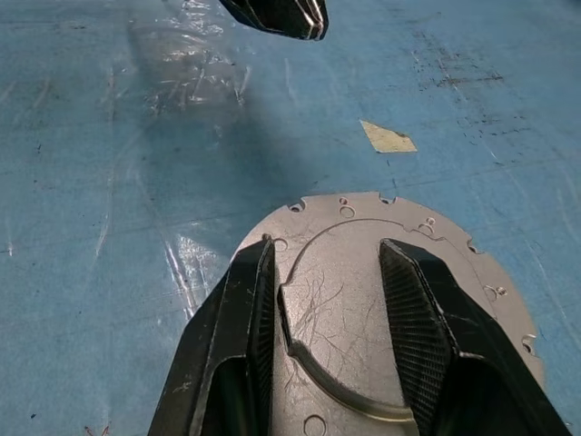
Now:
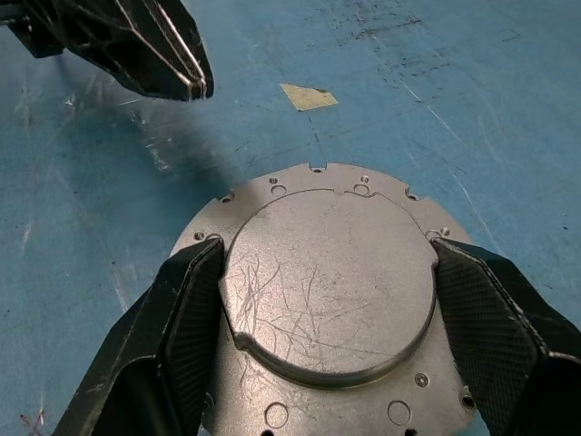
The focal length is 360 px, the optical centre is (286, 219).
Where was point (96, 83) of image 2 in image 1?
[180, 88]
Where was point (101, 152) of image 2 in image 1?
[180, 161]
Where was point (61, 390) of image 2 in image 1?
[126, 407]
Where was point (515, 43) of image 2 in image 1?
out of view
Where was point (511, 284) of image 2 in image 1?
on the gripper
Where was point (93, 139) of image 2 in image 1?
[172, 146]
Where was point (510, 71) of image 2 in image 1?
out of view
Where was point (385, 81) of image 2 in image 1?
[464, 136]
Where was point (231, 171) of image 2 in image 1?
hidden
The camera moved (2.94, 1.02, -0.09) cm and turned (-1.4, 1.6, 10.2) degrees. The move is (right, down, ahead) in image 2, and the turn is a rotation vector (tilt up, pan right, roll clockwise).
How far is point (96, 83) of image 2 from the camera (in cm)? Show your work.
Same point in image 1: (180, 88)
Lens distortion: small
Without the rotation = (180, 88) rotated by (1.4, -1.6, -10.2) degrees = (145, 99)
Shift in x = 145 - 96 = 49 px
Pixels from centre = 145 - 286 = -141 px
Depth = (focal length * move right - pixels from centre * move ahead) / shift = (360 * 2.94 - (-141) * (-0.09)) / 49 = (1058.4 - 12.69) / 49 = 1045.71 / 49 = 21.3 cm
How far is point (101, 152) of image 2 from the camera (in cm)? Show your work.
Same point in image 1: (180, 161)
Lens distortion: small
Without the rotation = (180, 161) rotated by (1.4, -1.6, -10.2) degrees = (159, 172)
Shift in x = 159 - 101 = 58 px
Pixels from centre = 159 - 286 = -127 px
Depth = (focal length * move right - pixels from centre * move ahead) / shift = (360 * 2.94 - (-127) * (-0.09)) / 58 = (1058.4 - 11.43) / 58 = 1046.97 / 58 = 18.1 cm
